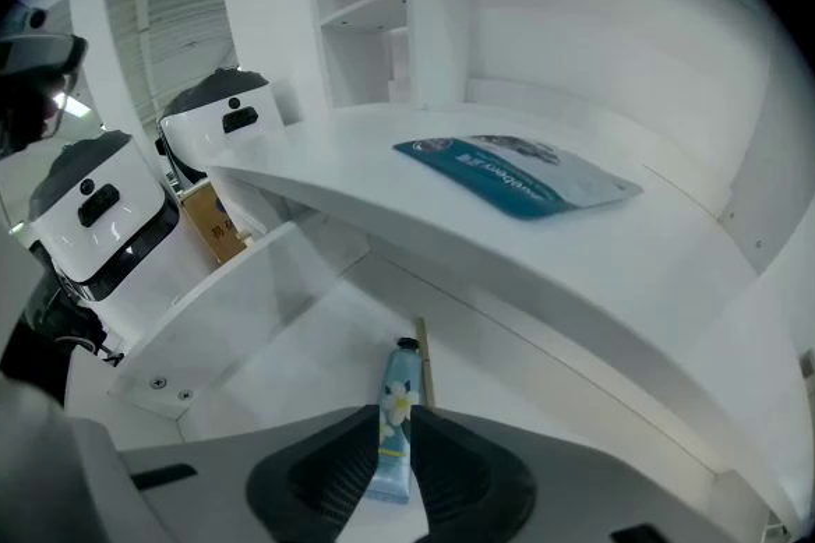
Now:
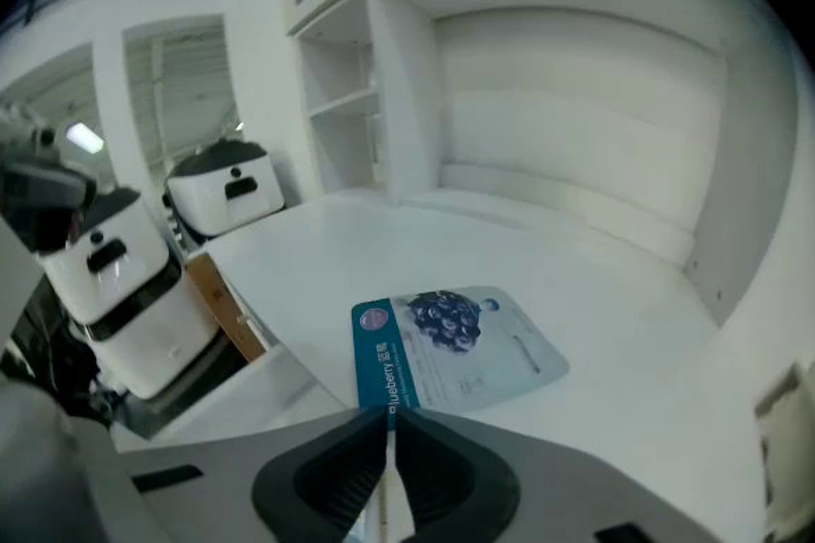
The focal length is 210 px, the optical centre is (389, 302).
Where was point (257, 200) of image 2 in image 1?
[258, 130]
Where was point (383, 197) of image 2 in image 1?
[404, 104]
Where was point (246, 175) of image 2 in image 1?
[245, 105]
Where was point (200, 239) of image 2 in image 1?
[196, 177]
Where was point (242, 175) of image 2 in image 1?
[241, 105]
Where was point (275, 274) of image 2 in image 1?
[285, 148]
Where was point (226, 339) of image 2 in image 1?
hidden
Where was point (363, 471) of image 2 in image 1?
on the gripper
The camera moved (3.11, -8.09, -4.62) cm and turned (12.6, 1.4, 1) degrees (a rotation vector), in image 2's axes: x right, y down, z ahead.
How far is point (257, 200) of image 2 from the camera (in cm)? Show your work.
Same point in image 1: (258, 130)
Lens distortion: too large to triangulate
Estimated depth ≈ 89.5 cm
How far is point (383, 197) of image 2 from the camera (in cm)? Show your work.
Same point in image 1: (404, 104)
Lens distortion: too large to triangulate
Estimated depth ≈ 52.2 cm
